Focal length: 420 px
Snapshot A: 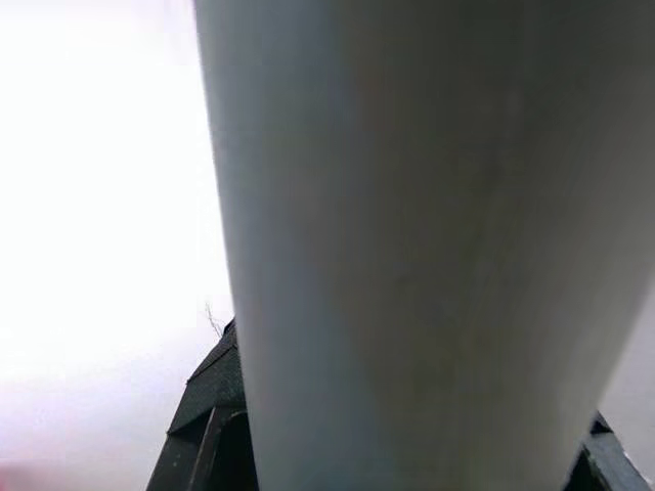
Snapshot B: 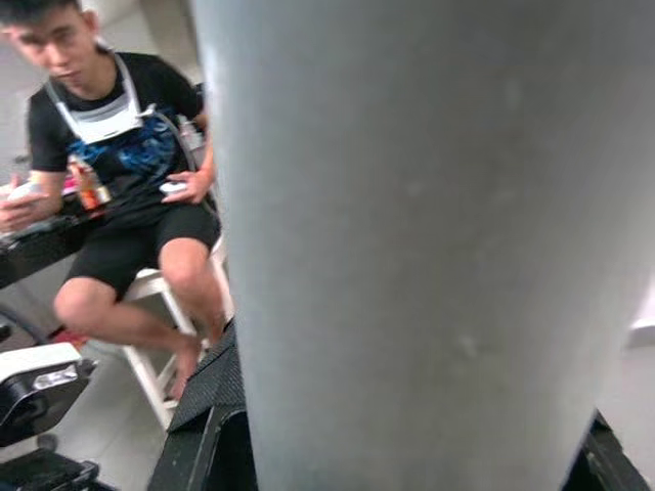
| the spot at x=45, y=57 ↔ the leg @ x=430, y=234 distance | 43.8 inches |
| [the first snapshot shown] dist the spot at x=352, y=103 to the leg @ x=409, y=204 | 0.4 inches |
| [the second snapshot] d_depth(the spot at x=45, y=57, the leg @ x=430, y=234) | 32.8 inches |
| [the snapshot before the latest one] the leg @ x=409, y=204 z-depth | 1.5 inches |
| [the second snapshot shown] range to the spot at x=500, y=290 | 1.9 inches |
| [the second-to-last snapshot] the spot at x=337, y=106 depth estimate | 1.4 inches |
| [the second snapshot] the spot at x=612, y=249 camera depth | 1.8 inches |
